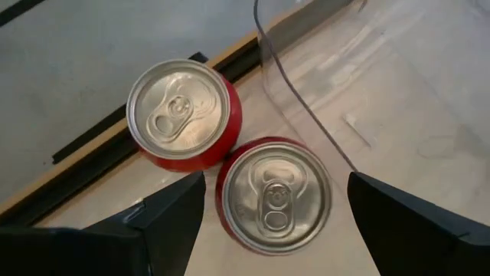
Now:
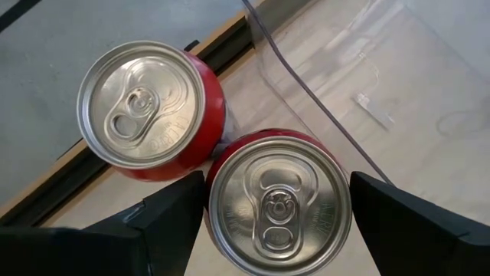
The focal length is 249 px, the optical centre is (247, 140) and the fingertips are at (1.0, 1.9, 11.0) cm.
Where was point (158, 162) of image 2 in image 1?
[187, 155]
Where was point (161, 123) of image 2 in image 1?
[194, 124]
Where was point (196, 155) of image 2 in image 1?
[217, 153]
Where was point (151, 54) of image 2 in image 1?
[188, 71]
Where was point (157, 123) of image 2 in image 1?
[190, 125]
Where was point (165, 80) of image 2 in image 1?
[199, 91]
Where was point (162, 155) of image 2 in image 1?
[192, 150]
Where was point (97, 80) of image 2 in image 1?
[142, 87]
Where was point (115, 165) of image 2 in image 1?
[154, 154]
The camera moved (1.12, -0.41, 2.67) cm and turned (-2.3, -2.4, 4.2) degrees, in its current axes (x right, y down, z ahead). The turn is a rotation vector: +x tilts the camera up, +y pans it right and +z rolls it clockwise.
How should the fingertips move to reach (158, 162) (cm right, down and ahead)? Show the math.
In image 1: (187, 155)
Lens distortion: small
With the camera's turn undone = (187, 155) rotated by (2.3, 2.4, -4.2) degrees = (199, 149)
Disparity in x = 199 − 158 = 41 px
Pixels from centre = 199 − 247 = -48 px
Depth = (focal length × move right − pixels from centre × move ahead) ÷ disparity = (249 × 1.12 − (-48) × 2.67) ÷ 41 = (278.88 − (-128.16)) ÷ 41 = 407.04 ÷ 41 = 9.9 cm
Right of the camera = (x − centre x) × depth ÷ focal length = (158 − 247) × 9.9 ÷ 249 = -3.5 cm
Down from the camera = (y − centre y) × depth ÷ focal length = (162 − 140) × 9.9 ÷ 249 = 0.9 cm
From the fingertips = (right, down, depth) − fingertips = (-3.5, 0.9, 9.9) − (1.0, 1.9, 11.0) = (-4.5, -1.0, -1.1) cm
Between the fingers? maybe
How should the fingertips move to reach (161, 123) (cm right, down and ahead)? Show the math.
In image 1: (194, 124)
Lens distortion: small
With the camera's turn undone = (194, 124) rotated by (2.3, 2.4, -4.2) degrees = (203, 118)
Disparity in x = 203 − 161 = 42 px
Pixels from centre = 203 − 247 = -44 px
Depth = (focal length × move right − pixels from centre × move ahead) ÷ disparity = (249 × 1.12 − (-44) × 2.67) ÷ 42 = (278.88 − (-117.48)) ÷ 42 = 396.36 ÷ 42 = 9.4 cm
Right of the camera = (x − centre x) × depth ÷ focal length = (161 − 247) × 9.4 ÷ 249 = -3.2 cm
Down from the camera = (y − centre y) × depth ÷ focal length = (123 − 140) × 9.4 ÷ 249 = -0.6 cm
From the fingertips = (right, down, depth) − fingertips = (-3.2, -0.6, 9.4) − (1.0, 1.9, 11.0) = (-4.2, -2.5, -1.6) cm
Between the fingers? no
